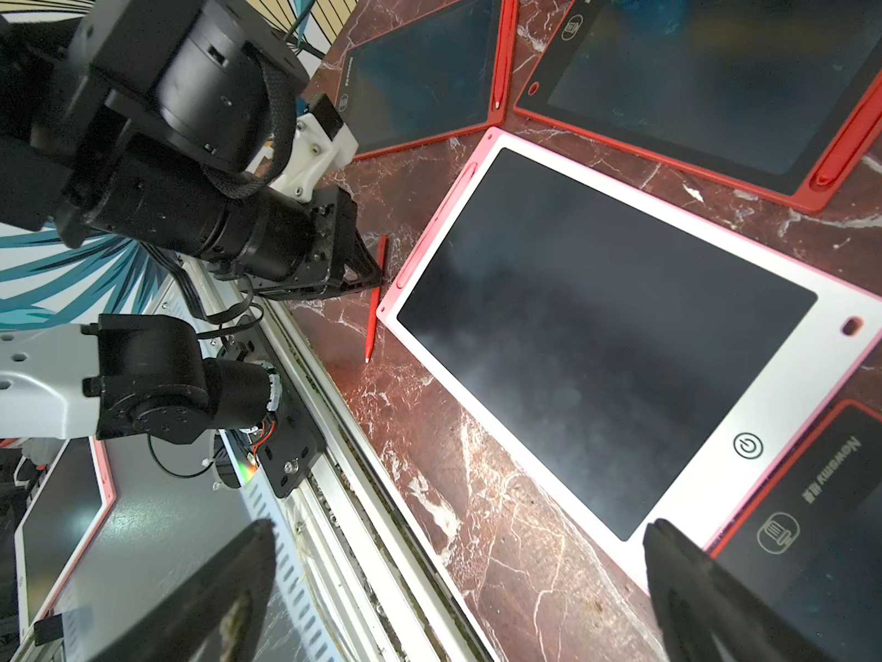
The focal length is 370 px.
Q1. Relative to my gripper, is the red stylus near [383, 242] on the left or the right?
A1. left

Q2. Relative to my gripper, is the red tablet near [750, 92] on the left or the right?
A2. right

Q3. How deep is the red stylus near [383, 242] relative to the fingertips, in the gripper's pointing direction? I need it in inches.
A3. 11.7 inches

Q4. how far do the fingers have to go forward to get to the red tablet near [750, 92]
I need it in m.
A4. 0.207 metres

